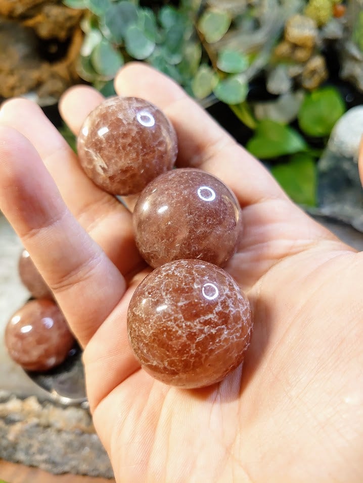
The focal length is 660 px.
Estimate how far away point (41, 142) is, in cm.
24.9
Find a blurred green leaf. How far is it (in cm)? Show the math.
Location: (275, 141)
Endpoints: (247, 143), (304, 140)
Span in pixels = √((304 − 247)² + (143 − 140)²) = 57 px
Actual span ≈ 2.7 cm
Depth = focal length × actual span ÷ span in pixels = 660 × 2.7 ÷ 57 = 31.3 cm
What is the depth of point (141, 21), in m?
0.287
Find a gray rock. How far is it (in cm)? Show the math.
Location: (280, 108)
Endpoints: (255, 115), (302, 101)
Span in pixels = √((302 − 255)² + (115 − 101)²) = 49 px
Actual span ≈ 2.4 cm
Depth = focal length × actual span ÷ span in pixels = 660 × 2.4 ÷ 49 = 32.3 cm
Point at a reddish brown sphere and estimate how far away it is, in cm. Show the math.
Location: (189, 323)
Endpoints: (181, 260), (197, 387)
Span in pixels = √((197 − 181)² + (387 − 260)²) = 128 px
Actual span ≈ 3.9 cm
Depth = focal length × actual span ÷ span in pixels = 660 × 3.9 ÷ 128 = 20.1 cm
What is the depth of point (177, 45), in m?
0.299
